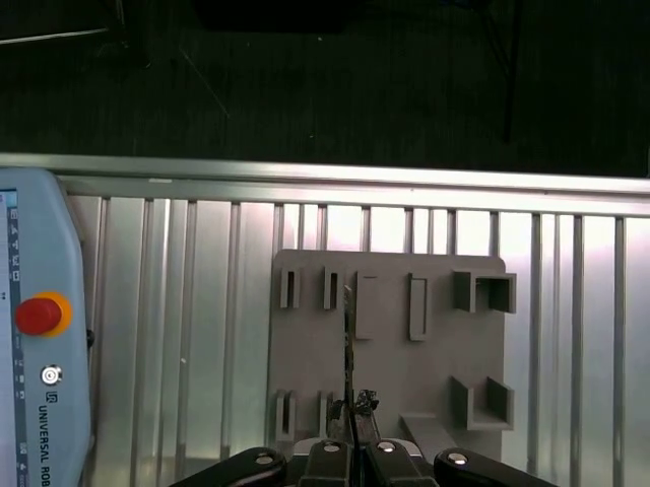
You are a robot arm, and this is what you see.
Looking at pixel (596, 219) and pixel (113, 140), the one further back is pixel (113, 140).
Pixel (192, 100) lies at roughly 115 centimetres from the camera.
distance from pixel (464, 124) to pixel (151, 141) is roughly 90 centimetres
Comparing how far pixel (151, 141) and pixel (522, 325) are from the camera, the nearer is pixel (522, 325).
